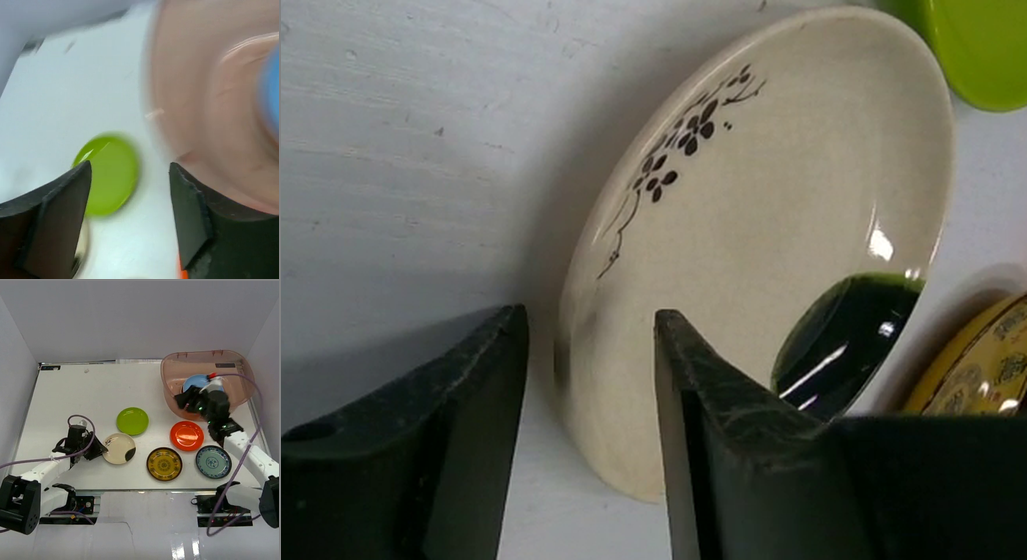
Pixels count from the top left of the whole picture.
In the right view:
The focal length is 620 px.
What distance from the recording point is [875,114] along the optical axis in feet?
0.626

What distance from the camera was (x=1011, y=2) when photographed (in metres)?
0.209

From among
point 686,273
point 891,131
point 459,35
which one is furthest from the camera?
point 891,131

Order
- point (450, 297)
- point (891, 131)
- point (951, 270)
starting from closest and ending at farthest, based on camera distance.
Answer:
point (450, 297) < point (891, 131) < point (951, 270)

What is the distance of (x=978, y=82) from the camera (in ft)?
0.674

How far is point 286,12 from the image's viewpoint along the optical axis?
0.094 m

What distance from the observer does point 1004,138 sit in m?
0.260

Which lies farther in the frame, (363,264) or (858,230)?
(858,230)

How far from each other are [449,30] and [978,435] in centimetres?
10.9

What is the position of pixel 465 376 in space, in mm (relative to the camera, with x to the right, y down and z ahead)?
(-30, 15, 98)

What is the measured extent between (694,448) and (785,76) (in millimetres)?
123

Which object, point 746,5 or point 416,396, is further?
point 746,5

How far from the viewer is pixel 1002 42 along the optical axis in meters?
0.212

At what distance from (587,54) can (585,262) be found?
45mm

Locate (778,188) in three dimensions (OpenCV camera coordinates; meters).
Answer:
(0.036, -0.027, 0.184)

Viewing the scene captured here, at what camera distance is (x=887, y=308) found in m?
0.229

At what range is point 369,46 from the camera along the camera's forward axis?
0.104m

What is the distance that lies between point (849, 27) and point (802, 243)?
0.225 feet

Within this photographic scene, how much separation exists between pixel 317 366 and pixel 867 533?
0.393 ft

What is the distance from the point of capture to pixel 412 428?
0.075 metres

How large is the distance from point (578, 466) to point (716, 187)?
91mm

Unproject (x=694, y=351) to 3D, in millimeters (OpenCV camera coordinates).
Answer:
(7, 13, 117)
